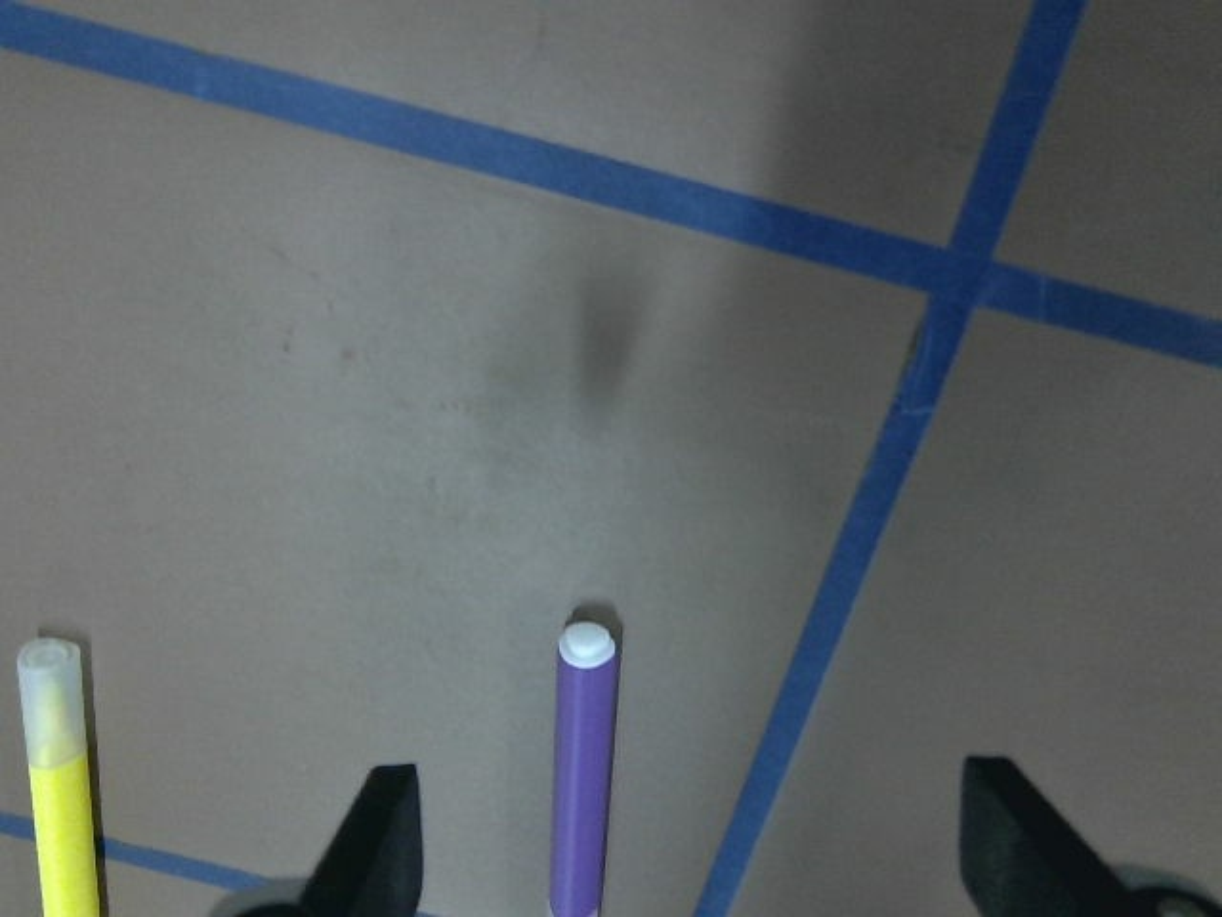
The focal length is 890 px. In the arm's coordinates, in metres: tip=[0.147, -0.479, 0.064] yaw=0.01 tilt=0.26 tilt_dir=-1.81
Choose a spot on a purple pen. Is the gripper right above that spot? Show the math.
Purple pen: pixel (587, 663)
Spot straight below the gripper: (683, 579)
Gap right in the picture ~ -0.024 m
Gap up in the picture ~ -0.018 m
Picture right, in the arm's axes = (cos(yaw), sin(yaw)) = (cos(0.01), sin(0.01)) = (1.000, 0.010)
Picture up, in the arm's axes = (-sin(yaw), cos(yaw)) = (-0.010, 1.000)
Move = gap right * picture right + gap up * picture up = -0.024 * (1.000, 0.010) + (-0.018) * (-0.010, 1.000) = (-0.024, -0.018) m
New position = tip + move = (0.147, -0.479) + (-0.024, -0.018) = (0.123, -0.497) m
Length of the move = sqrt((-0.024)**2 + (-0.018)**2) = 0.030 m
Lined up (within 0.02 m)? 0.030 >= 0.02, so no
